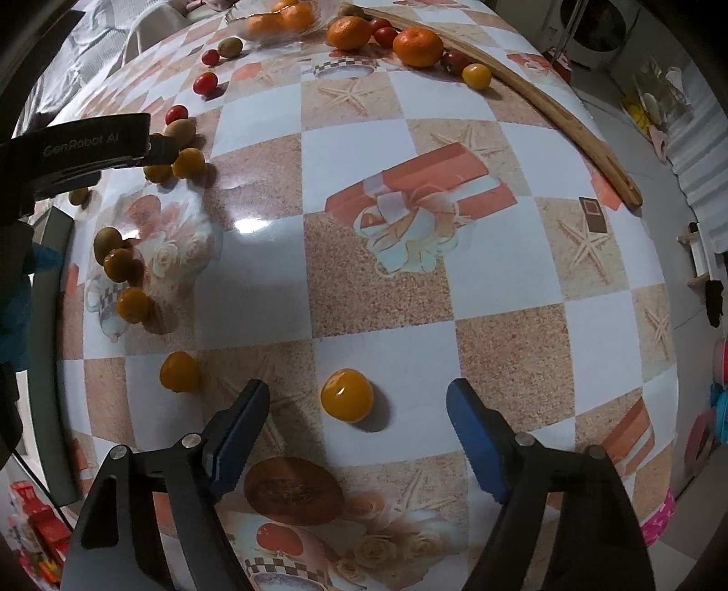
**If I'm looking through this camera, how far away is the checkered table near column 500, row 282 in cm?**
roughly 12.6 cm

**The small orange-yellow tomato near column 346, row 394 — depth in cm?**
roughly 10.7 cm

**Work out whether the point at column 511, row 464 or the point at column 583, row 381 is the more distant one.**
the point at column 583, row 381

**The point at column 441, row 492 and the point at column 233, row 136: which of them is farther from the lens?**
the point at column 233, row 136

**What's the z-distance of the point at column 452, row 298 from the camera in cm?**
roughly 12.7 cm

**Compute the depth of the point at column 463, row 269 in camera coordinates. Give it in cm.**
roughly 12.9 cm

